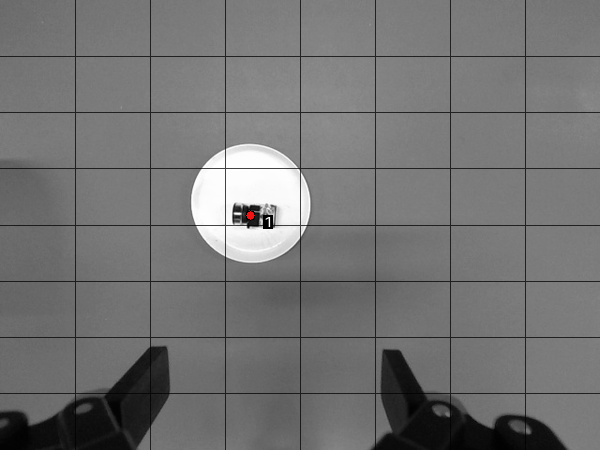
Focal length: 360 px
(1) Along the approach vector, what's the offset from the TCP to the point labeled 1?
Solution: 399 mm.
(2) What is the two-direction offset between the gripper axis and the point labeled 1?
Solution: 64 mm to the left, 31 mm up.
